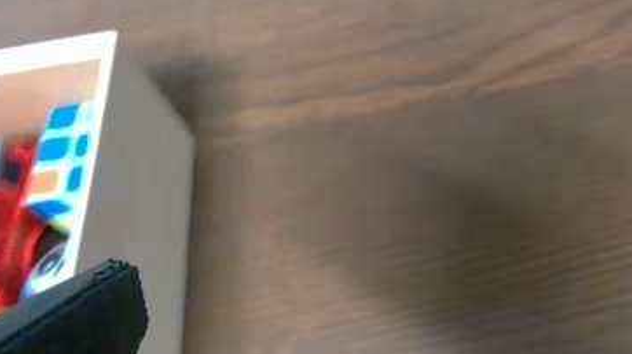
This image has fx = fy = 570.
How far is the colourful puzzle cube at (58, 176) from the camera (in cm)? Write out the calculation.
True size ≈ 6.0 cm
Opposite edges: (47, 220), (77, 106)
Size in pixels = √((77 - 47)² + (220 - 106)²) = 118 px
Distance from the camera = focal length · true size / size in pixels = 570 · 6.0 / 118 = 29.0 cm
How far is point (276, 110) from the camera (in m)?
0.359
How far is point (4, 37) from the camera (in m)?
0.417
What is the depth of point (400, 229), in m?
0.307
